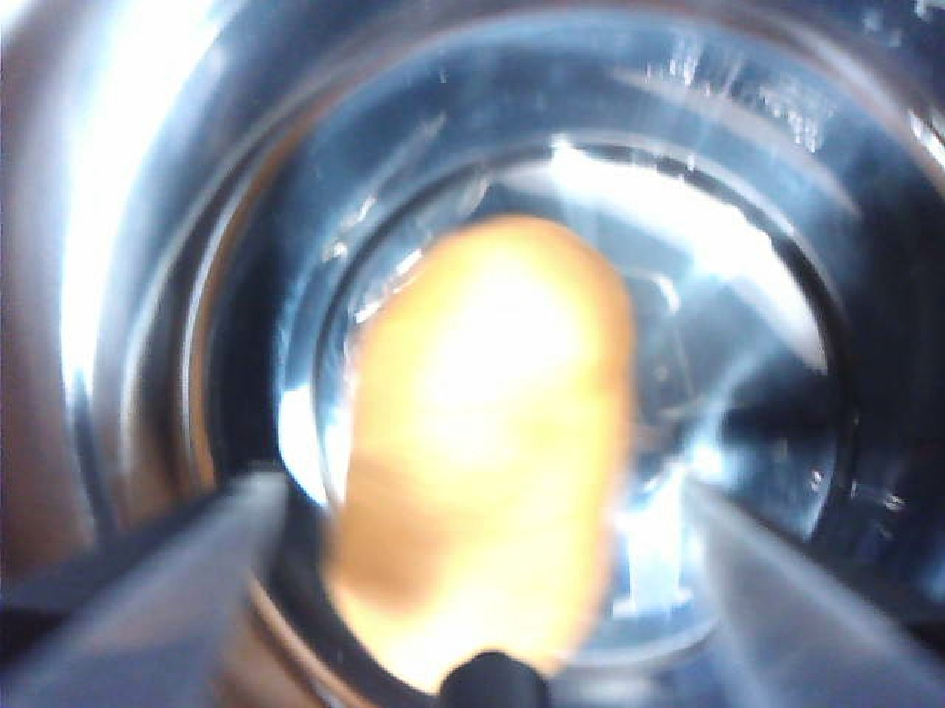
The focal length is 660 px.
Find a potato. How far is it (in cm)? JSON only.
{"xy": [482, 443], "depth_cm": 11.4}
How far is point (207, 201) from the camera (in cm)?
13.5
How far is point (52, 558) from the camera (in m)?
0.119
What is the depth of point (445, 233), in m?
0.171
